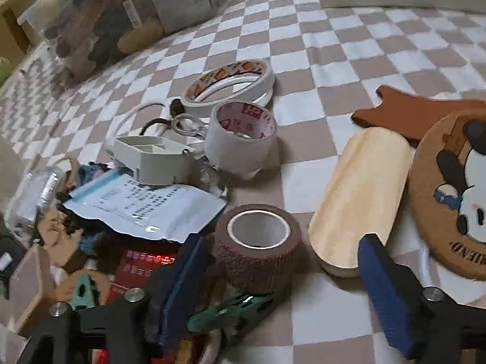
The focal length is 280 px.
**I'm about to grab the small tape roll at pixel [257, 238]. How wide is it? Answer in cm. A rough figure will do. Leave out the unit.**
4

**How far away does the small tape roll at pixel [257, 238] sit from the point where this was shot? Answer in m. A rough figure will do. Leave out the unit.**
0.14

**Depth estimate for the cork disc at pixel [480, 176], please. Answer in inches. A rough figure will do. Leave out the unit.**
5

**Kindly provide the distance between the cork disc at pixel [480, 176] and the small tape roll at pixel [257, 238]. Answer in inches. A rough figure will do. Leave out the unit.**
5

